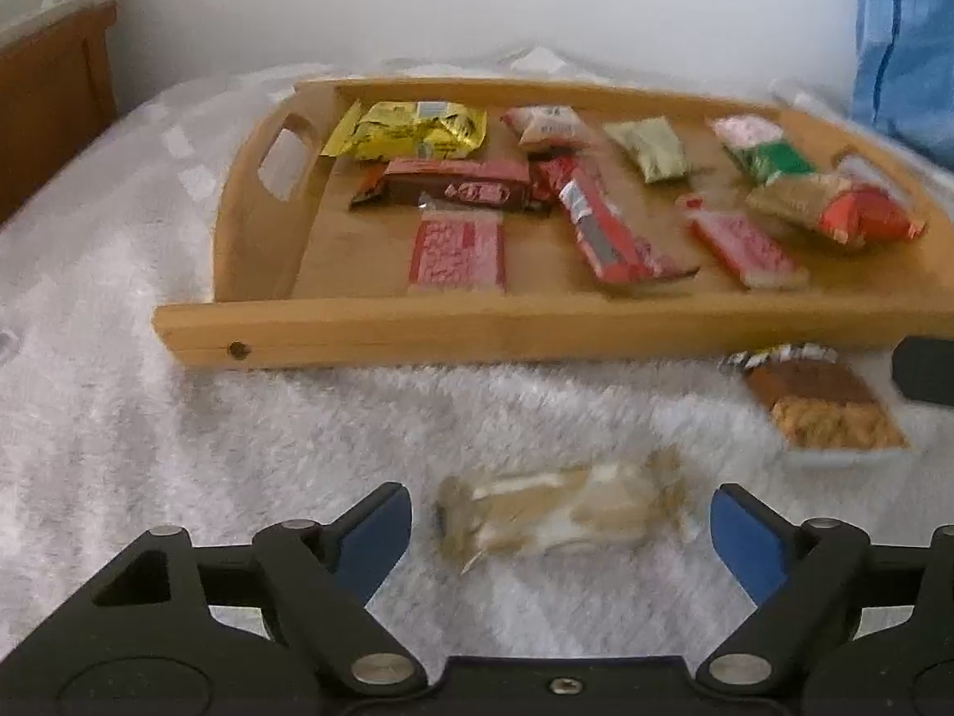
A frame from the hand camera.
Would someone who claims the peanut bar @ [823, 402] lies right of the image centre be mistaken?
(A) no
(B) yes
A

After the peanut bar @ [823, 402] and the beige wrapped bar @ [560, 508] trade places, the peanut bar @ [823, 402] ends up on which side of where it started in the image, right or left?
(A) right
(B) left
B

